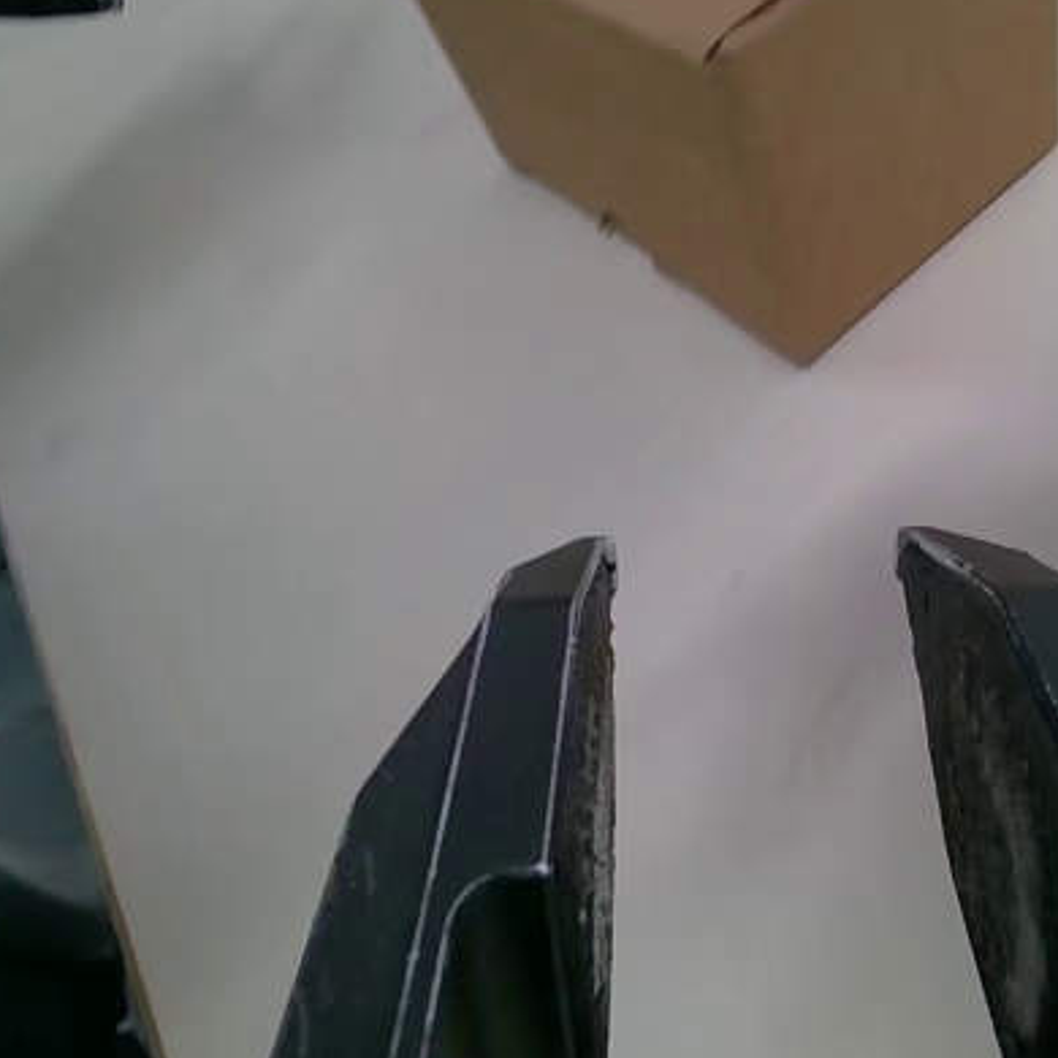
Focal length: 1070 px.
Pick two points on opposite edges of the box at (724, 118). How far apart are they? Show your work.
Physical size ≈ 11.4 cm
Opposite edges: (481, 118), (1056, 118)
Size in the image = 1056 - 481 = 575 px
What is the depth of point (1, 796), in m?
0.339
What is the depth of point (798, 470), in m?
0.182
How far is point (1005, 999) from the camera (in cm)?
7.4
